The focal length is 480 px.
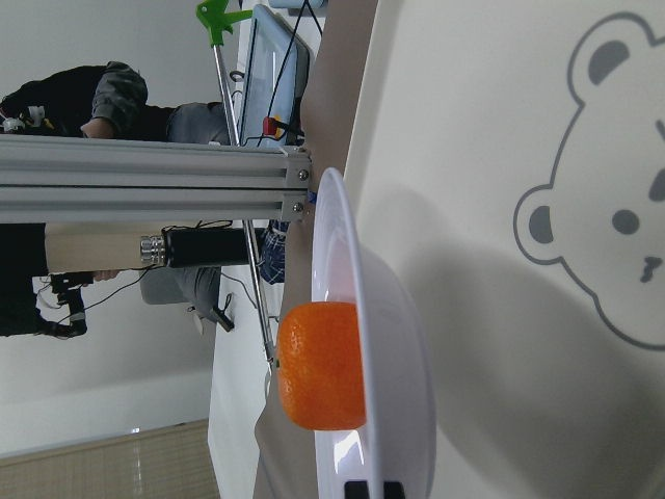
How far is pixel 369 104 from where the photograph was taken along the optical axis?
1.080 feet

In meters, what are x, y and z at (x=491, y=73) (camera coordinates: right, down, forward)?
(0.077, -0.085, 0.234)

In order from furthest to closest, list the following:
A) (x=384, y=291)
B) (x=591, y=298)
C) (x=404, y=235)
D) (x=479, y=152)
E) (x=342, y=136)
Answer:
(x=342, y=136), (x=404, y=235), (x=479, y=152), (x=591, y=298), (x=384, y=291)

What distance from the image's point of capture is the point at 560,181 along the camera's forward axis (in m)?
0.202

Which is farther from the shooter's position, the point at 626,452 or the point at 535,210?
the point at 535,210

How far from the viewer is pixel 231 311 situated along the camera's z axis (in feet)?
3.117

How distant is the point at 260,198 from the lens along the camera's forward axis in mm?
424

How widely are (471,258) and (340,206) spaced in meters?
0.086

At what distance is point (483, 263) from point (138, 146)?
0.900 feet

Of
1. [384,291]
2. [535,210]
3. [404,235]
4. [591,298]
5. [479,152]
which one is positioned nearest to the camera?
[384,291]

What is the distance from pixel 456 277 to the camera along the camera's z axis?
26.2 cm

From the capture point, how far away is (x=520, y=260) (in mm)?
222

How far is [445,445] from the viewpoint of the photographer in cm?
27.5

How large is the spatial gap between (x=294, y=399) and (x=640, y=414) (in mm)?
127

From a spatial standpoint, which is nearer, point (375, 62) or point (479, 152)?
point (479, 152)

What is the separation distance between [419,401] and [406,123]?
0.195m

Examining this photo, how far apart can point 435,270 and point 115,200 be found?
0.835 ft

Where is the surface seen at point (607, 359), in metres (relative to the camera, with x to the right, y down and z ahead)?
(0.106, 0.043, 0.186)

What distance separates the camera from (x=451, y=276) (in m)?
0.265

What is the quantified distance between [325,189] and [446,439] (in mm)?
157

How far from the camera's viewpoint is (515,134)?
0.728 ft

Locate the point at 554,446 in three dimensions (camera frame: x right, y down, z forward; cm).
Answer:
(9.6, 8.7, 20.9)

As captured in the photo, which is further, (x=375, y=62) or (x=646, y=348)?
(x=375, y=62)
